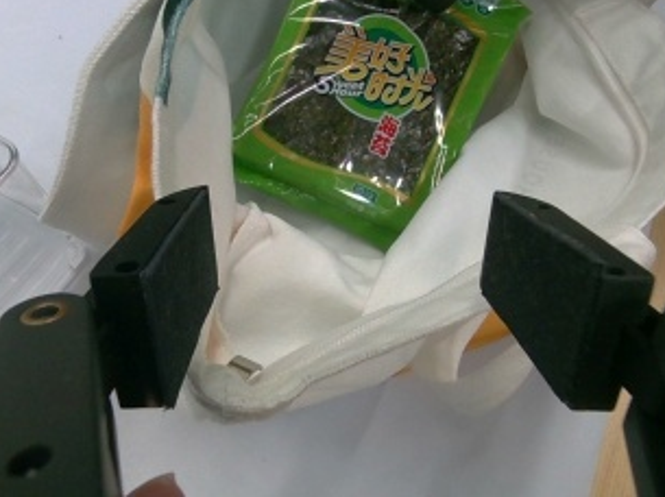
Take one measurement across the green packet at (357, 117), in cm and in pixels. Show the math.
Real size ≈ 11.4 cm
Endpoints: (314, 211), (411, 4)
Size in pixels = √((411 − 314)² + (211 − 4)²) = 229 px
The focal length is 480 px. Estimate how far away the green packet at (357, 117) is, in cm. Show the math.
Distance = focal length × real size ÷ size in pixels = 480 × 11.4 ÷ 229 = 23.9 cm
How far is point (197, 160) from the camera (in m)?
0.165
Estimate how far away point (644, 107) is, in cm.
20.4
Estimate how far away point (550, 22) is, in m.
0.236
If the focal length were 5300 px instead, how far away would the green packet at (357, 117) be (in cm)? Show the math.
Distance = focal length × real size ÷ size in pixels = 5300 × 11.4 ÷ 229 = 263.8 cm
